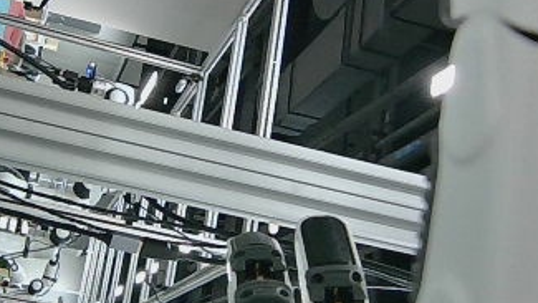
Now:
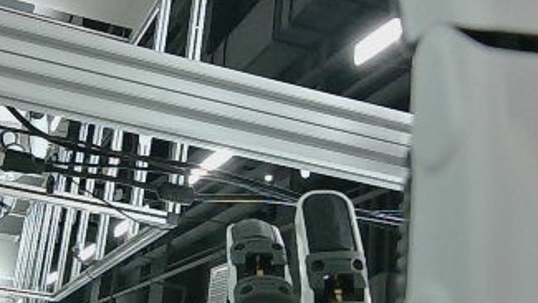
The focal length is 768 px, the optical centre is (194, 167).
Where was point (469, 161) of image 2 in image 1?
moved
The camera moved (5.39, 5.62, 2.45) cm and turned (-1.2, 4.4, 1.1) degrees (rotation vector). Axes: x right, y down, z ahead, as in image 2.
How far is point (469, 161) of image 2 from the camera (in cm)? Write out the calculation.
In image 1: it moved, so can't triangulate
Depth ≈ 11.1 cm
